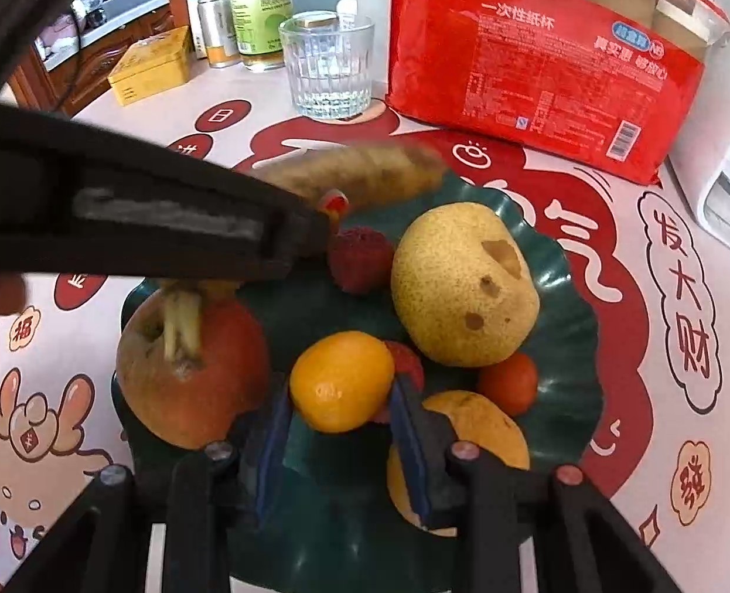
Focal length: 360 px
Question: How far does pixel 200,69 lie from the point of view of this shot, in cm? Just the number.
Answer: 38.1

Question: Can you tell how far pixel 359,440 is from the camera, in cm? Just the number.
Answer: 14.9

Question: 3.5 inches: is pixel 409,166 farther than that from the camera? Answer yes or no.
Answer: Yes

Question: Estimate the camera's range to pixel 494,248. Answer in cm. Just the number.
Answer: 13.9

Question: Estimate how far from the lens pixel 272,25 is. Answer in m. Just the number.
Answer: 0.312

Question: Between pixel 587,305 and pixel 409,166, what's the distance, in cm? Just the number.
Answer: 11.7

